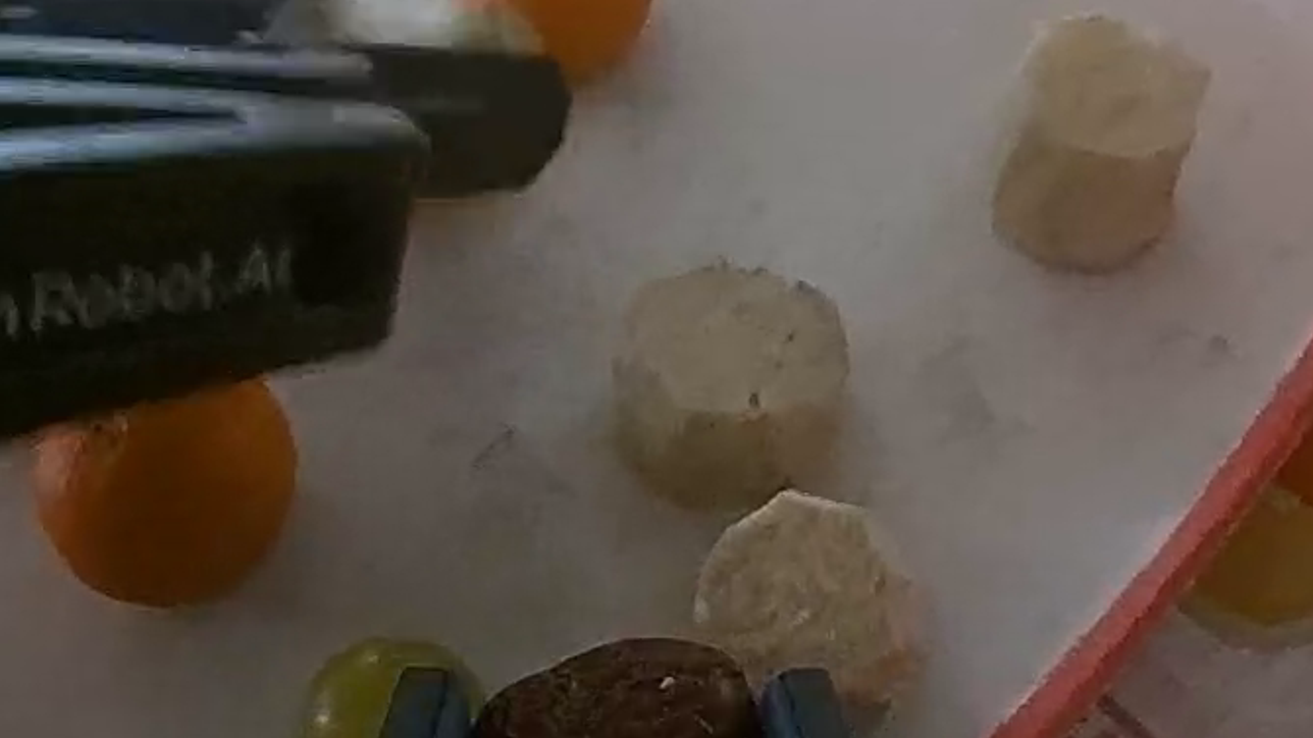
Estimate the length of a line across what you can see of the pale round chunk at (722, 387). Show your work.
Real size ~ 3.0 cm
Edge pixels: (613, 387), (846, 387)
Apparent size = 846 - 613 = 233 px
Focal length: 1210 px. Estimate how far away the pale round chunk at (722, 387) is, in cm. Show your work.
Depth = focal length * real size / apparent size = 1210 * 3.0 / 233 = 15.6 cm
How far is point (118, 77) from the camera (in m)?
0.091
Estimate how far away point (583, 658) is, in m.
0.122
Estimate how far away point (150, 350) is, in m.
0.076
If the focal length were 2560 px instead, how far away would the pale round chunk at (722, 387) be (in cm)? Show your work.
Depth = focal length * real size / apparent size = 2560 * 3.0 / 233 = 33.0 cm
